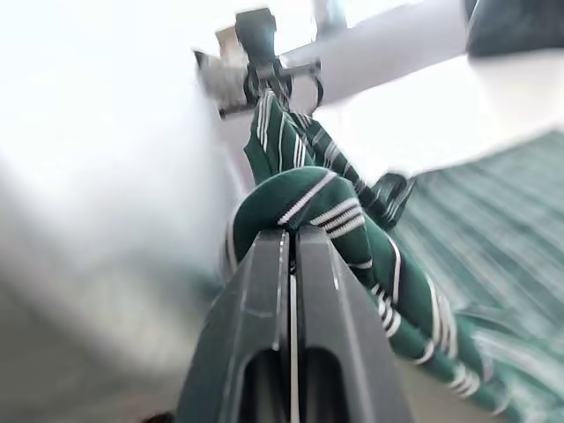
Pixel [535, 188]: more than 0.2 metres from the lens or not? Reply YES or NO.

YES.

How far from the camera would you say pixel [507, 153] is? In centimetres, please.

About 34.9 centimetres.

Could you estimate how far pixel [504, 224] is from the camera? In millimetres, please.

About 264 millimetres.

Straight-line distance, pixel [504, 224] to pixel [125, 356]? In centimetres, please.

About 32.7 centimetres.

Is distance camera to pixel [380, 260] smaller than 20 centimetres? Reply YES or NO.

YES.

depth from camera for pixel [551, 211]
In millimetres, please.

About 253 millimetres.

